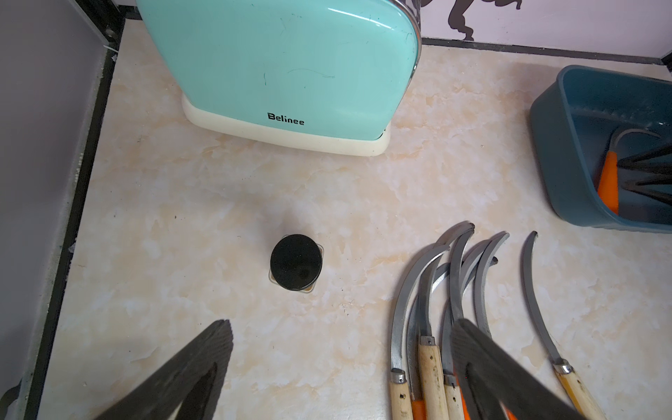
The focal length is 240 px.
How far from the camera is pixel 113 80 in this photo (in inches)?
12.46

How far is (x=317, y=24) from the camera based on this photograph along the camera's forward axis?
0.175 metres

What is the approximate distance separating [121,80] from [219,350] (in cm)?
39.4

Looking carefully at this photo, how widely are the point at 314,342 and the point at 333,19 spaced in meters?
0.292

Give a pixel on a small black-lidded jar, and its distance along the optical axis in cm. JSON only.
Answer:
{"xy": [295, 262], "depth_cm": 19.0}

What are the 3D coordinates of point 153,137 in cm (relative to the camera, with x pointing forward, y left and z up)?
(30.3, 23.9, 7.6)

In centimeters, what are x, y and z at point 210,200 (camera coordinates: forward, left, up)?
(29.3, 16.0, 0.1)

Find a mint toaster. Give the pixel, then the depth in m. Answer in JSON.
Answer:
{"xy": [284, 64], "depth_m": 0.207}

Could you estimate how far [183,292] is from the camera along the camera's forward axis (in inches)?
10.25

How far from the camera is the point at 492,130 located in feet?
1.328

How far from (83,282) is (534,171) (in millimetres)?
629

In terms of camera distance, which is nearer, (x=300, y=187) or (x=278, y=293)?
(x=278, y=293)

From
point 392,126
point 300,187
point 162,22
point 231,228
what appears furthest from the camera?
point 392,126

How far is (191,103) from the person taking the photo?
27.9 centimetres

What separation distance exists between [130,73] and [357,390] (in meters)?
0.478

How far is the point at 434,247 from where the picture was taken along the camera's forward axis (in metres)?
0.322

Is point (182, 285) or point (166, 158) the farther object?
point (166, 158)

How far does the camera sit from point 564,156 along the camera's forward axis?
0.355 m

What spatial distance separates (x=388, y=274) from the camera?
0.998 feet
